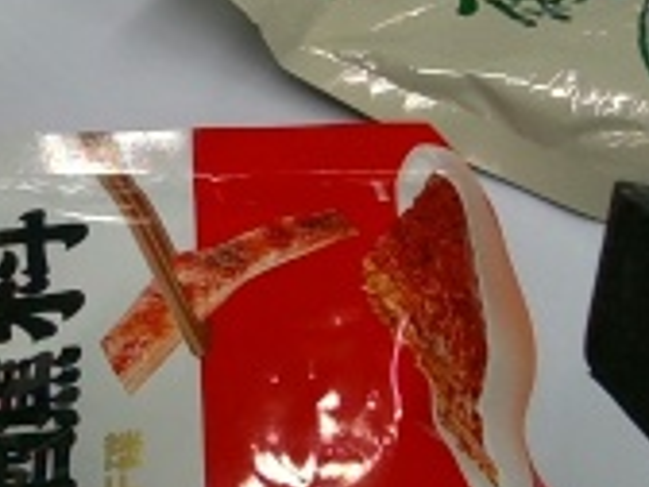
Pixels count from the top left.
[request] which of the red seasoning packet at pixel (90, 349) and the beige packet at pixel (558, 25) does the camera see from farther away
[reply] The beige packet.
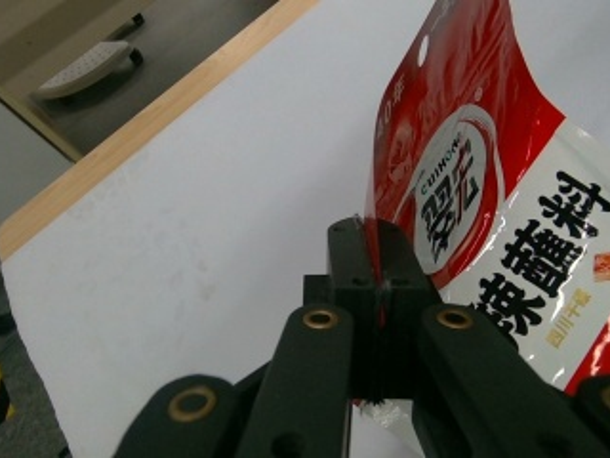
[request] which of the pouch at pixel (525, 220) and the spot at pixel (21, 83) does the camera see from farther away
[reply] The spot at pixel (21, 83).
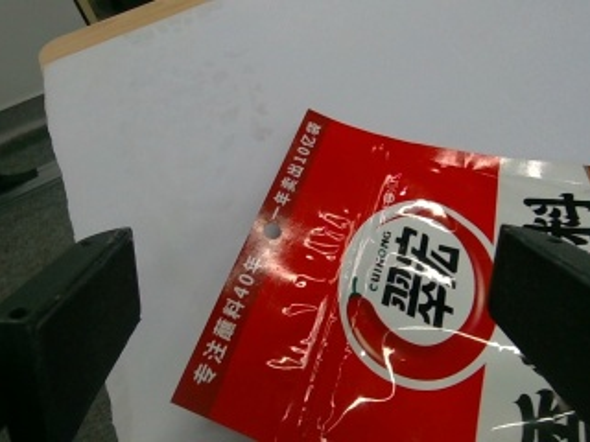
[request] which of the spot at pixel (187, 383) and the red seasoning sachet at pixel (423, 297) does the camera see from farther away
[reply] The red seasoning sachet at pixel (423, 297).
